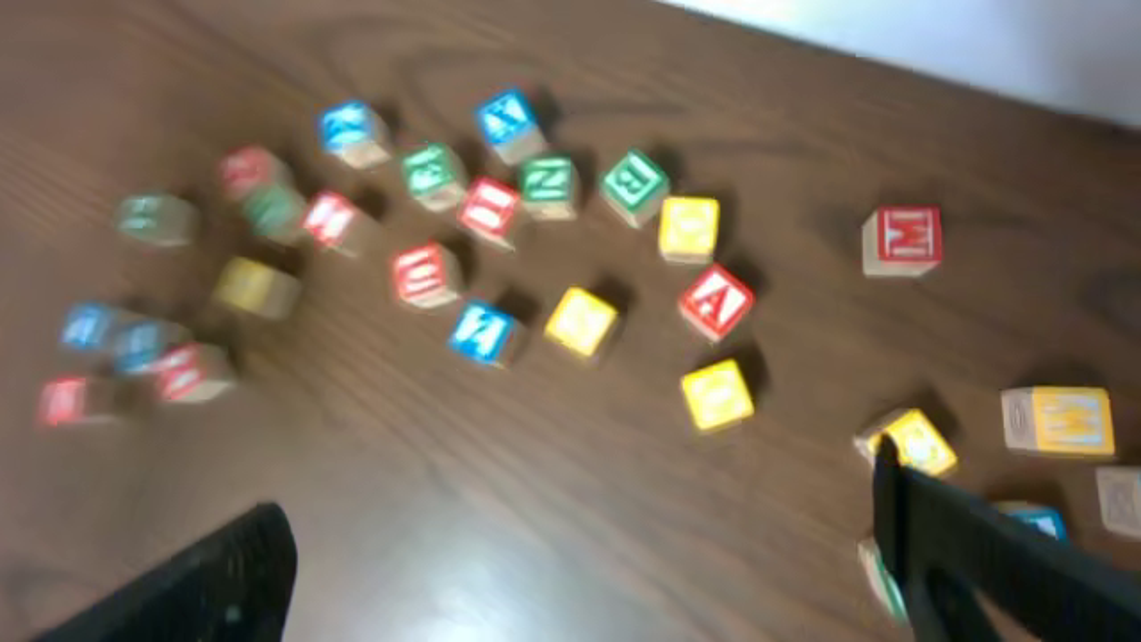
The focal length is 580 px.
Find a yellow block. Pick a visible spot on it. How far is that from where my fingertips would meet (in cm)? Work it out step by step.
Where the fingertips would meet: pixel (563, 531), depth ≈ 9.5 cm
Yellow block: pixel (715, 389), depth ≈ 31.1 cm
Ahead = object depth - fingertip depth = 31.1 - 9.5 = 21.6 cm
Right of the fingertips ≈ 8.1 cm
Down from the fingertips ≈ 0.3 cm
Distance = √(ahead² + right² + down²) = √(21.6² + 8.1² + 0.3²) = 23.1 cm
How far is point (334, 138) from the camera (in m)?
0.389
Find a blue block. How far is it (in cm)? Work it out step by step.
Position in the image: (485, 327)
Edges: (469, 358), (494, 308)
Size in the image = √((494 - 469)² + (358 - 308)²) = 56 px
True size ≈ 3.3 cm
Distance from the camera = focal length · true size / size in the image = 580 · 3.3 / 56 = 34.2 cm
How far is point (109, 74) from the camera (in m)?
0.488
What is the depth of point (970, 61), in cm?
31.8
